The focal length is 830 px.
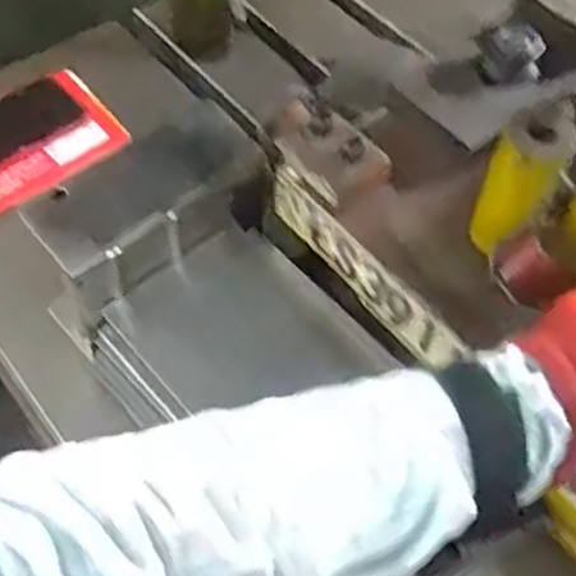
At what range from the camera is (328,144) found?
1.804 ft

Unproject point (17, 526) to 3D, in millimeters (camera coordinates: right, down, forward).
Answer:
(-89, 78, 271)

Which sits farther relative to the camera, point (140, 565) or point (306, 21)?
point (306, 21)

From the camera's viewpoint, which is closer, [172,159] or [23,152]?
[172,159]

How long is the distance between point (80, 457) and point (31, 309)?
0.487 meters

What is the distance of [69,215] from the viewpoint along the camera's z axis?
54.7 cm

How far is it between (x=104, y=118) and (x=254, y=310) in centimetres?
28.2

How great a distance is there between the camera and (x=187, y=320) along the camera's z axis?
2.047 ft

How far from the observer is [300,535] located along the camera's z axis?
0.998ft

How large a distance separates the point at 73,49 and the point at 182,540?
0.652 meters

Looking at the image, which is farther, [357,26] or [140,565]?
[357,26]

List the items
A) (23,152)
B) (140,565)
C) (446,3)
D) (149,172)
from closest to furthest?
1. (140,565)
2. (149,172)
3. (23,152)
4. (446,3)

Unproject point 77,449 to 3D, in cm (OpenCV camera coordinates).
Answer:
(-7.8, 6.0, 30.6)

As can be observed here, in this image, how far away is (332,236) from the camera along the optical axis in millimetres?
570

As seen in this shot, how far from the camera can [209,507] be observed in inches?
11.75

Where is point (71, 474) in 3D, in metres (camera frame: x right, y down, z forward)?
(-0.077, 0.066, 0.293)

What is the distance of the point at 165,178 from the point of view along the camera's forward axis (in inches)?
22.95

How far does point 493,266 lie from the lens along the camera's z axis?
20.76 inches

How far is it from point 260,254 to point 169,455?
32.5 centimetres

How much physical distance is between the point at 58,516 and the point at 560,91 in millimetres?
471

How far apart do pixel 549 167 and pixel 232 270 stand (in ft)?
0.800

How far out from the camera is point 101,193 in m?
0.569

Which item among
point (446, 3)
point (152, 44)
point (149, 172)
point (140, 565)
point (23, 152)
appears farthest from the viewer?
point (446, 3)
